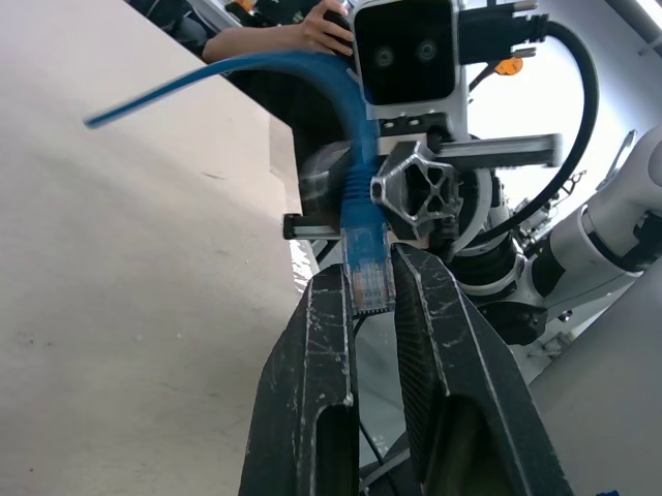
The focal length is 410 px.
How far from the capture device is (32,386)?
0.15 m

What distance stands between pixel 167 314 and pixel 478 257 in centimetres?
21.4

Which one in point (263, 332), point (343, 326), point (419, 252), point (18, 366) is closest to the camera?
point (343, 326)

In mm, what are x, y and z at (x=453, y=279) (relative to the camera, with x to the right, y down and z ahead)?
(24, 6, 79)

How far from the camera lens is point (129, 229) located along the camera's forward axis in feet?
0.78

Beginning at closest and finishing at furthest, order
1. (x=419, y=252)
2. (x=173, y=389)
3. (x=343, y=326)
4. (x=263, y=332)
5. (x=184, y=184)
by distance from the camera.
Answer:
(x=343, y=326) < (x=419, y=252) < (x=173, y=389) < (x=263, y=332) < (x=184, y=184)

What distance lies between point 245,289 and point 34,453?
0.494 ft

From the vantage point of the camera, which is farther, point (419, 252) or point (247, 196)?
point (247, 196)

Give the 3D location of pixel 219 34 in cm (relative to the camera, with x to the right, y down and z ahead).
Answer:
(-25.4, -49.1, 92.0)

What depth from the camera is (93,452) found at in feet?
0.48

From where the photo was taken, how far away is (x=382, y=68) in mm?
171

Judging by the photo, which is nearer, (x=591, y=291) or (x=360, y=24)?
(x=360, y=24)

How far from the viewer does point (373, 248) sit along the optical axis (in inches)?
3.82

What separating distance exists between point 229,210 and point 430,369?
0.29 metres

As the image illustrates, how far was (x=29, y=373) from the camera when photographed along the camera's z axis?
14.8 centimetres

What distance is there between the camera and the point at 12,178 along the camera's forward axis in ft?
0.68

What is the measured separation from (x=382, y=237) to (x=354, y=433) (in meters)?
0.05

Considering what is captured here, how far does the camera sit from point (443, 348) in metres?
0.06

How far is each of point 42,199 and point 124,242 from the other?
4.4 centimetres

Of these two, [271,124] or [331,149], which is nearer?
[331,149]

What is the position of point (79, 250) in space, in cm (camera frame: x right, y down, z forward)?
(-12.7, 0.1, 20.3)

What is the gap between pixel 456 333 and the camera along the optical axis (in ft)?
0.22

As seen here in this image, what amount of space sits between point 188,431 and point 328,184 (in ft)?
0.43
